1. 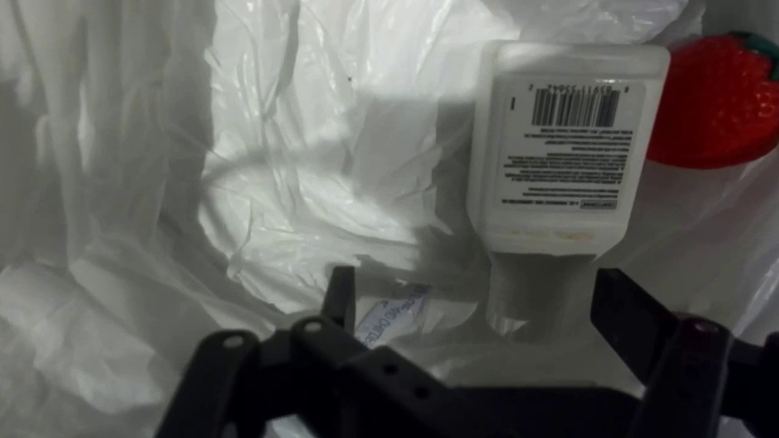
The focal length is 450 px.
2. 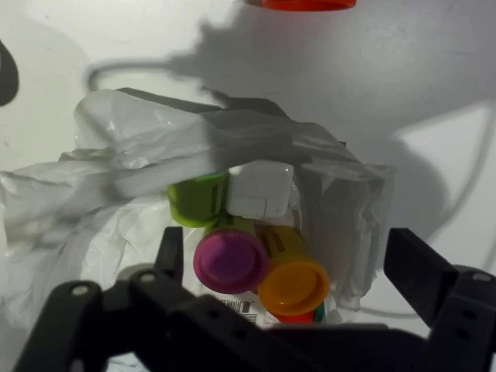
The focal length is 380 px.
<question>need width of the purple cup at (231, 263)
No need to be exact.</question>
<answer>5 cm.</answer>
